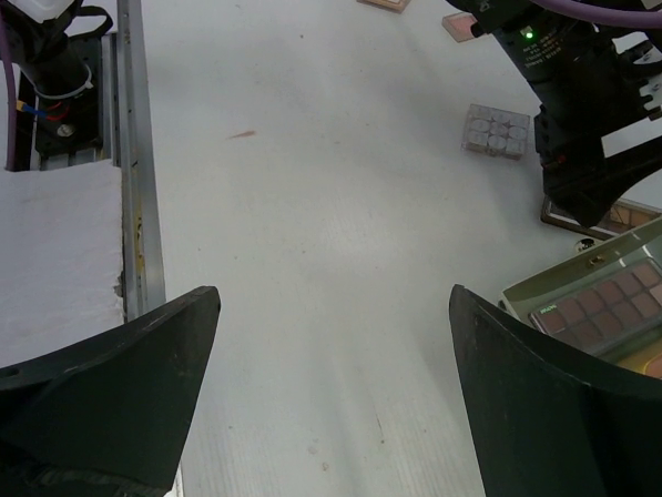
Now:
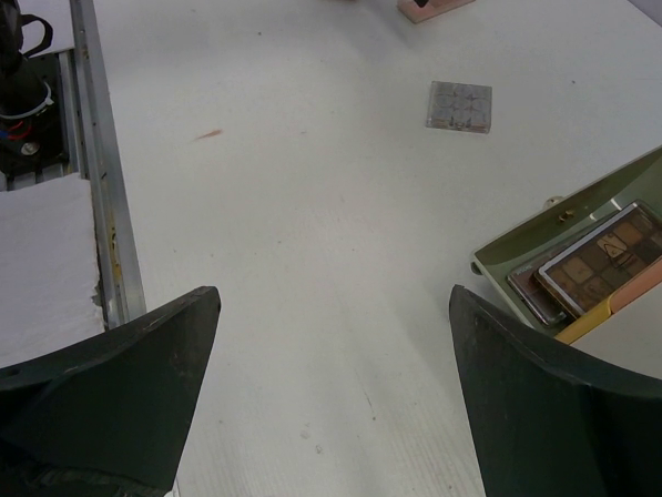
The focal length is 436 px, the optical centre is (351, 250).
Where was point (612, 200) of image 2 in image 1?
[644, 247]
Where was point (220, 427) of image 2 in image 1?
[229, 432]
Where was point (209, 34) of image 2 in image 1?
[251, 32]
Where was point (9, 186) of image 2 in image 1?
[42, 166]
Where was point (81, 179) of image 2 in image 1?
[113, 166]
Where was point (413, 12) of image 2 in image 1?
[456, 31]
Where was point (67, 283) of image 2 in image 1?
[90, 270]
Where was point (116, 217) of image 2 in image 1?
[144, 208]
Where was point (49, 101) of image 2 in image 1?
[88, 84]
